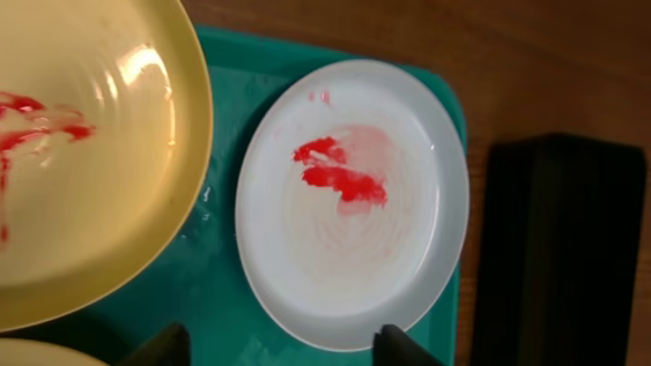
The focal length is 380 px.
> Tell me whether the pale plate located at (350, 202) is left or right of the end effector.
right
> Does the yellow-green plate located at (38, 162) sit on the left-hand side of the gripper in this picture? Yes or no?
yes
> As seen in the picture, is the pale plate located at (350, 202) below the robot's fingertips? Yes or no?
no
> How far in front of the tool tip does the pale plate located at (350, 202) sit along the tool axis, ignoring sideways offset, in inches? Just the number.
6.4
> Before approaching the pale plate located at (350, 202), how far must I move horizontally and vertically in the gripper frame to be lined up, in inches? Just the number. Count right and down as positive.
[1.9, 1.4]
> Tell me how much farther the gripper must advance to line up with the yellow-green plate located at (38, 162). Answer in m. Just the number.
0.091
